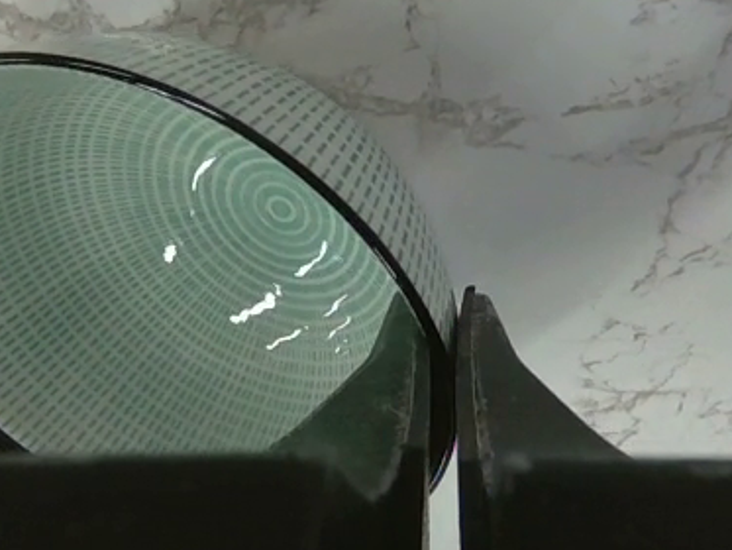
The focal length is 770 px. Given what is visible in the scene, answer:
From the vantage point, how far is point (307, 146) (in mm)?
114

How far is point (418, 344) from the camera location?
0.384ft

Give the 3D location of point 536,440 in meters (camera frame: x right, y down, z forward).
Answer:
(0.018, 0.017, 0.081)

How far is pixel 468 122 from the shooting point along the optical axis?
6.57 inches

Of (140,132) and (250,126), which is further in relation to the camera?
(140,132)

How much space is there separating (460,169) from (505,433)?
10.0cm

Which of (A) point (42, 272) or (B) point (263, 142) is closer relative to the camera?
(B) point (263, 142)

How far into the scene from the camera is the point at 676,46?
0.145 meters

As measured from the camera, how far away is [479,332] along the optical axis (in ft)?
0.400

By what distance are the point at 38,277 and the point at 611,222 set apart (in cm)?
12.9

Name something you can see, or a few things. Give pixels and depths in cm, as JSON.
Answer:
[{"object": "green bowl", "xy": [130, 268], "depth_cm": 18.6}]

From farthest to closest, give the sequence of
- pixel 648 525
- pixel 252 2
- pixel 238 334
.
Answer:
pixel 238 334 > pixel 252 2 > pixel 648 525

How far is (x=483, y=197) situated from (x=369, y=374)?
0.274 feet

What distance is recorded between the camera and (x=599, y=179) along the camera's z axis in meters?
0.169

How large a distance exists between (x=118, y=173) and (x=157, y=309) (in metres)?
0.034

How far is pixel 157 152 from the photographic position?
17.3 centimetres

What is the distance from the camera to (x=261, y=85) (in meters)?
0.121

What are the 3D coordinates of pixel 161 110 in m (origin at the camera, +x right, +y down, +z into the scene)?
(-0.042, -0.034, 0.164)
